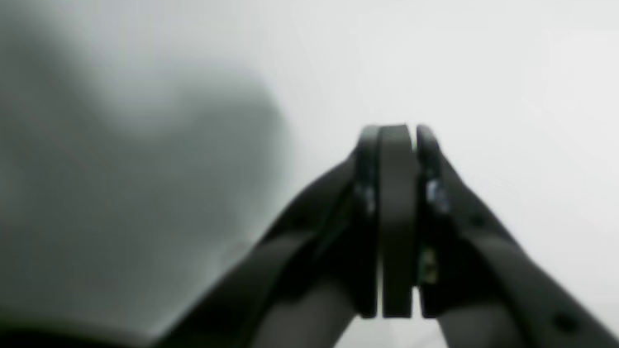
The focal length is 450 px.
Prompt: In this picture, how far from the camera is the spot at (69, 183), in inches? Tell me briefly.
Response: The spot at (69, 183) is at a depth of 9.4 in.

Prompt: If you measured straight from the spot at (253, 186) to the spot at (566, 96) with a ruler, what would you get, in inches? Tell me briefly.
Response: The spot at (253, 186) and the spot at (566, 96) sit about 5.4 in from each other.

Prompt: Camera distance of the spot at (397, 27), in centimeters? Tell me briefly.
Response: From the viewpoint of this photo, the spot at (397, 27) is 17.9 cm away.

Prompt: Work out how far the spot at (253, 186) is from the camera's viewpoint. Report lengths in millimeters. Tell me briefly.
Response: From the lens, the spot at (253, 186) is about 208 mm away.

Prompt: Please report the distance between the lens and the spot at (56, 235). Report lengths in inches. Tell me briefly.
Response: The camera is separated from the spot at (56, 235) by 9.7 in.

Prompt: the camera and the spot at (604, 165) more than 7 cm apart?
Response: Yes

